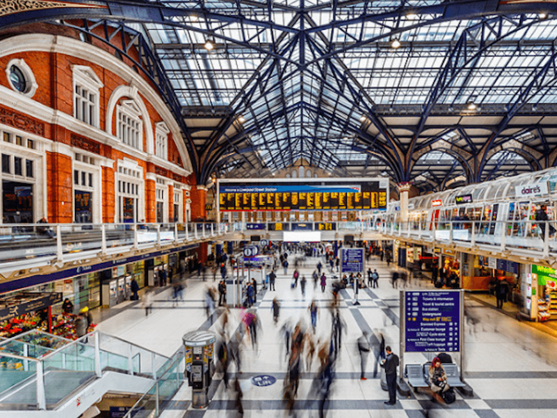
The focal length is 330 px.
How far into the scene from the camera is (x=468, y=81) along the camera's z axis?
77.3 feet

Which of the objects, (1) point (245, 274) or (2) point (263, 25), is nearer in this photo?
(2) point (263, 25)

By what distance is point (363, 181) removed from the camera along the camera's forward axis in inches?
829

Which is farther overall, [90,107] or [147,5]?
[90,107]

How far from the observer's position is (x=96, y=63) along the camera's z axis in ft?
61.1

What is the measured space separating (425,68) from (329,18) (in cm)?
781

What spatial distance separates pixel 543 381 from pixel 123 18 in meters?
20.2

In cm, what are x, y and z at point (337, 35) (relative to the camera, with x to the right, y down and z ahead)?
(401, -1164, 2221)

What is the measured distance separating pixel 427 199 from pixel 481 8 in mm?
18937

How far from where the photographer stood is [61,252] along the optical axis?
944 cm

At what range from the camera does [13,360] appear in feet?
19.9

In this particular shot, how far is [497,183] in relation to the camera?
1706 centimetres

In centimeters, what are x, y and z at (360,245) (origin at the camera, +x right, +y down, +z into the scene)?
(897, 396, 3518)

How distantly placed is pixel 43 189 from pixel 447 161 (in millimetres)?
46529

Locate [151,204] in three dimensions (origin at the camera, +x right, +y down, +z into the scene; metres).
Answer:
(-8.95, -0.30, 24.69)

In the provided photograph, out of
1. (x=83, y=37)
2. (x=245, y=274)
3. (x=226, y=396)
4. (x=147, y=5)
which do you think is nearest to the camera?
(x=226, y=396)

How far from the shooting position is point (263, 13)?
20115 mm

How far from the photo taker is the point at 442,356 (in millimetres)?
8917

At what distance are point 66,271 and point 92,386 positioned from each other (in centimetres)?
387

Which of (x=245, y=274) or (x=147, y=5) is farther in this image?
(x=245, y=274)

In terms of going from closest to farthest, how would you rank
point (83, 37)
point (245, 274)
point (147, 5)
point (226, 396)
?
1. point (226, 396)
2. point (147, 5)
3. point (83, 37)
4. point (245, 274)

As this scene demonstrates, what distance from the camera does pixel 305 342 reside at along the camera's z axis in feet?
38.5

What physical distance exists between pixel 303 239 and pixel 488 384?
583 inches
